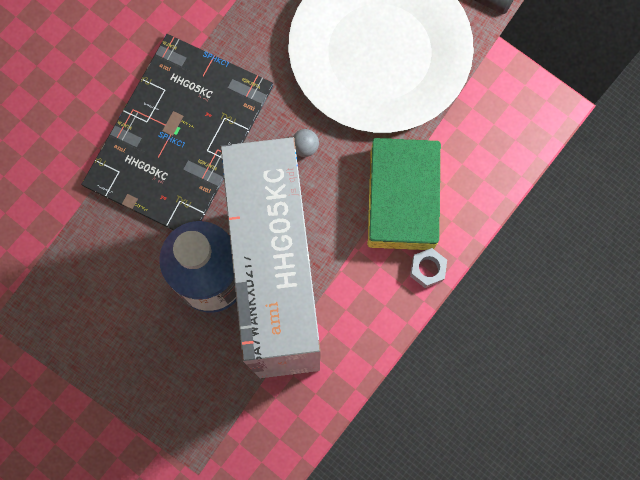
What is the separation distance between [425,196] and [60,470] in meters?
0.430

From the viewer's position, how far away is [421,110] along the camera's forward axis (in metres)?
0.902

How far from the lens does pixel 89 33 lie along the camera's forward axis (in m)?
0.936

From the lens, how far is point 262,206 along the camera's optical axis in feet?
2.253

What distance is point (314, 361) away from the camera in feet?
2.446

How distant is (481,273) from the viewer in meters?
1.822

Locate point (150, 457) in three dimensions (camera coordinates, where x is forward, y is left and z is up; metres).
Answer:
(0.845, 0.159, -0.204)

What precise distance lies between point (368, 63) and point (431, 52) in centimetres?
6.6

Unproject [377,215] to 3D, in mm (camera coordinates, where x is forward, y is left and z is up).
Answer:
(857, -55, 23)

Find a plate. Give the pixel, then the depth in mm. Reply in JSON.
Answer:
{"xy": [381, 59], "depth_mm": 926}

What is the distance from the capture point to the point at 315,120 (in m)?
0.916

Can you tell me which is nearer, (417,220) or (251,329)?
(251,329)

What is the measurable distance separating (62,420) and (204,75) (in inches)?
14.45

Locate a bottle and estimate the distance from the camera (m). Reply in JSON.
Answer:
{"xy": [200, 266], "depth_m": 0.747}

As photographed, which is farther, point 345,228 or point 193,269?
point 345,228

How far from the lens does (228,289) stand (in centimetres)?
80.2

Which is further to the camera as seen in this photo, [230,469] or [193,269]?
[230,469]

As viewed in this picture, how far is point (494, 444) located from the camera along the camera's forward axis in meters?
1.750

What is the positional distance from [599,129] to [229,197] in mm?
1382
